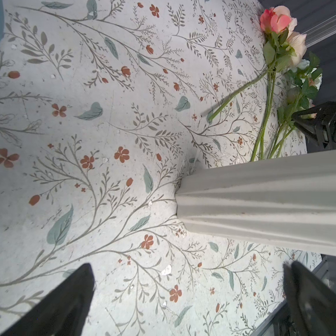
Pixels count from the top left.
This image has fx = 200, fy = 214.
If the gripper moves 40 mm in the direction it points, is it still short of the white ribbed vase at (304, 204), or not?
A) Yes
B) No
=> A)
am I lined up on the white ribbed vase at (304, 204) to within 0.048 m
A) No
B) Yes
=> A)
